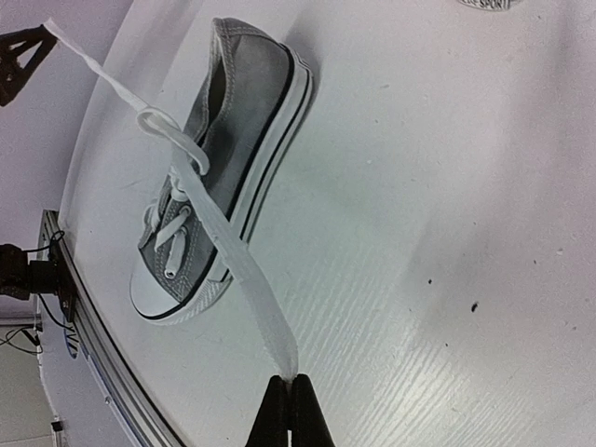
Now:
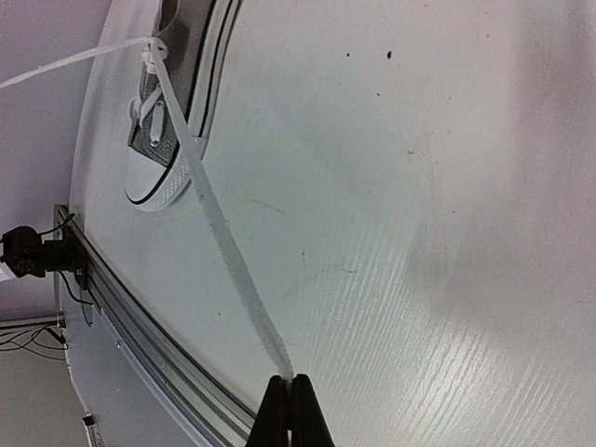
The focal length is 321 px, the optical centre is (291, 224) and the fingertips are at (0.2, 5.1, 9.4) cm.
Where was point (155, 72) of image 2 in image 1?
[184, 197]
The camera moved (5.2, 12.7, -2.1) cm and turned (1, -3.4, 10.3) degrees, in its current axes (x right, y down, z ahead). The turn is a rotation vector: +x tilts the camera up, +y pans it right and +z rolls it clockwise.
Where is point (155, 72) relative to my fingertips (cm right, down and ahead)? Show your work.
In image 1: (184, 197)
Lens distortion: too large to triangulate
Depth ≈ 23.8 cm
Right of the camera ≈ -11.6 cm
Down from the camera ≈ -13.1 cm
From the fingertips = (right, down, depth) - fingertips = (-11.6, -13.1, 23.8) - (0.2, 5.1, 9.4) = (-11.8, -18.2, 14.4) cm
Between the fingers? no
